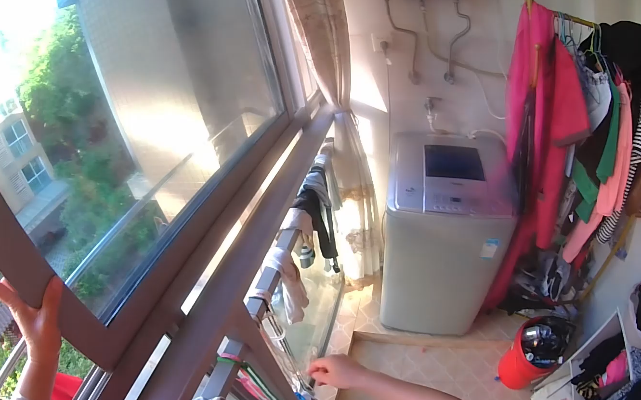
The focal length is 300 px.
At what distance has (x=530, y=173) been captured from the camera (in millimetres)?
779

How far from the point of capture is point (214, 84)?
4.190 feet

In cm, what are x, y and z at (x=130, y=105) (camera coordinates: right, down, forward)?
(-103.7, -54.9, 134.0)

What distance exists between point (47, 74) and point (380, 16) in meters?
12.166

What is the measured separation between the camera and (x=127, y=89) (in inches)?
50.24

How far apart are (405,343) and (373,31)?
1475mm

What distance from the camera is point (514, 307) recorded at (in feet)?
4.027

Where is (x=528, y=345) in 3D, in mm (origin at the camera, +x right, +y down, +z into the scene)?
(978, 629, 975)

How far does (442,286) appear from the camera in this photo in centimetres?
110.7

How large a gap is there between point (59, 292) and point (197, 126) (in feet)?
4.206

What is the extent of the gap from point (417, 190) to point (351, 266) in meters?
0.646

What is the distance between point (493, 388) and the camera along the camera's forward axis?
3.665 ft

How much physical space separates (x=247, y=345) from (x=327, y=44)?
2.923 ft

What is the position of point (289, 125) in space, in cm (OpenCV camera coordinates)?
(-9.2, -23.1, 89.7)

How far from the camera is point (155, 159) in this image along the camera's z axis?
1.474 meters

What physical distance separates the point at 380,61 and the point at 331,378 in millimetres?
1127

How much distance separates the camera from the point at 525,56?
2.265 ft

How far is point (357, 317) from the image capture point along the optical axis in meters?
1.487
